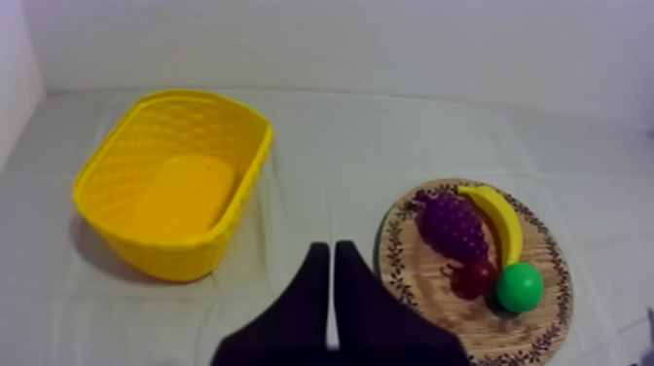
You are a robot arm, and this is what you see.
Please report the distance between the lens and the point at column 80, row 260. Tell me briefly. I'd say 0.412 m.
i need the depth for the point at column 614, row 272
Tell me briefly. About 0.527 m from the camera.
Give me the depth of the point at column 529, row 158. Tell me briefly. Somewhere near 0.706 m.
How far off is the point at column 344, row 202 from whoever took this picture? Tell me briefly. Roughly 0.552 m.
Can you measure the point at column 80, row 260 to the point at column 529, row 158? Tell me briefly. I'd say 0.821 m.
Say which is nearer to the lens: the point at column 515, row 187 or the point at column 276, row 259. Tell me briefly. The point at column 276, row 259 is in front.
